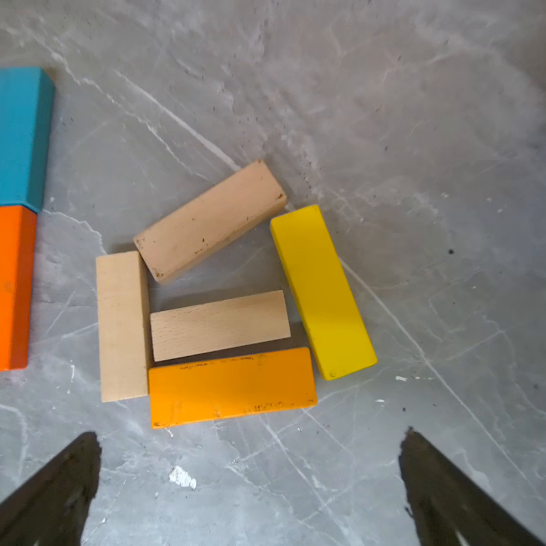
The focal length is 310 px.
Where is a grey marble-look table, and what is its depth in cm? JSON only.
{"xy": [460, 142], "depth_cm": 21.7}
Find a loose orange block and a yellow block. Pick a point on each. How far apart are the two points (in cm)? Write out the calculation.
Loose orange block: at (232, 388), depth ≈ 16.8 cm
Yellow block: at (322, 291), depth ≈ 17.8 cm
Offset in the image plane ≈ 7.1 cm
Depth offset = 17.8 - 16.8 = 1.0 cm
Straight-line distance = √(offset in the image plane² + depth offset²) = √(7.1² + 1.0²) = 7.2 cm
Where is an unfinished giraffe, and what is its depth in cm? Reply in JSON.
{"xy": [16, 137], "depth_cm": 19.5}
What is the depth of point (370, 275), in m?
0.20
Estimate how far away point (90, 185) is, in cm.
20.6
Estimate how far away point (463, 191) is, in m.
0.21
